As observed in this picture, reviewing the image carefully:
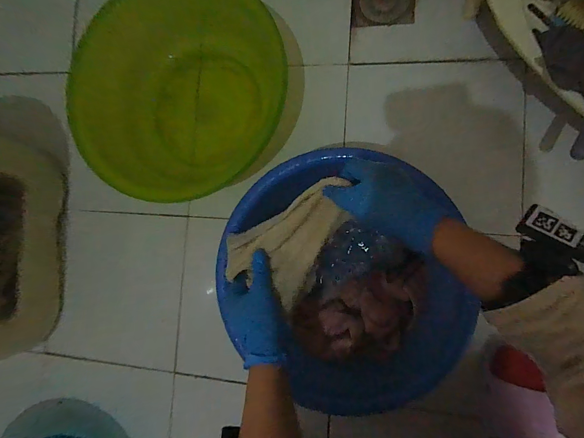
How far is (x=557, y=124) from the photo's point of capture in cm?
46.3

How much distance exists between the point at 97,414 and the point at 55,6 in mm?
973

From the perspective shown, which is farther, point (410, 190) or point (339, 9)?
point (339, 9)

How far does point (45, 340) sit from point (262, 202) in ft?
1.97

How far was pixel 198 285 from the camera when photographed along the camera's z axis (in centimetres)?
64.5

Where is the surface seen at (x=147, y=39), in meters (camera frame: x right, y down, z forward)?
(-0.276, -0.349, 0.598)

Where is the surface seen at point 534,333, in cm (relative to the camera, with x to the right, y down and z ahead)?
(20.9, 9.7, 24.6)

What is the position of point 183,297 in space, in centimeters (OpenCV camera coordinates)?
(-21.2, 15.4, 62.2)

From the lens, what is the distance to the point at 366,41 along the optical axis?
1.794ft

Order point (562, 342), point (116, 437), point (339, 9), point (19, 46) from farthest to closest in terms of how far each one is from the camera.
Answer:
point (19, 46) → point (116, 437) → point (339, 9) → point (562, 342)

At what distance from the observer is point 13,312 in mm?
597

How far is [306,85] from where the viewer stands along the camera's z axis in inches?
22.56

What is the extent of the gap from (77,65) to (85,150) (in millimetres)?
157

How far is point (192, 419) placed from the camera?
0.64 m

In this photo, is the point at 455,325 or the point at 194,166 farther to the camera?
the point at 194,166

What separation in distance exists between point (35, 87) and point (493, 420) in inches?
47.30

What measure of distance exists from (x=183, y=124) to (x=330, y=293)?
0.45 m

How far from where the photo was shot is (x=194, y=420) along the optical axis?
637mm

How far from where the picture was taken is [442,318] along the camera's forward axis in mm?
417

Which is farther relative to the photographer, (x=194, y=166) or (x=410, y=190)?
(x=194, y=166)

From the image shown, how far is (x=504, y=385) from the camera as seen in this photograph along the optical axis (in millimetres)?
437

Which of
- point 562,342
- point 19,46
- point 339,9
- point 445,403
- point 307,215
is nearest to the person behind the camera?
point 562,342

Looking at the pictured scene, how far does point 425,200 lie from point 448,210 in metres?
0.03
